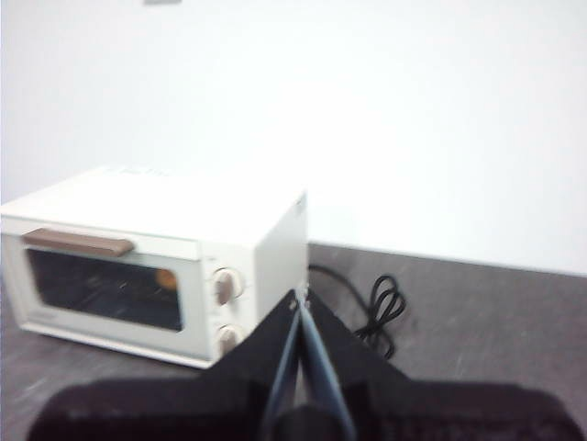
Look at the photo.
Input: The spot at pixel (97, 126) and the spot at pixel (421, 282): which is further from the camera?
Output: the spot at pixel (97, 126)
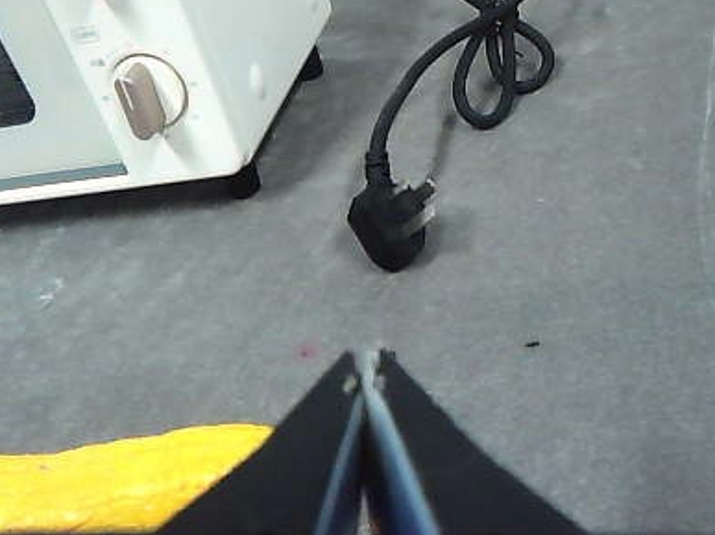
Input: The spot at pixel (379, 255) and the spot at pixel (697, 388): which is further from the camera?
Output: the spot at pixel (379, 255)
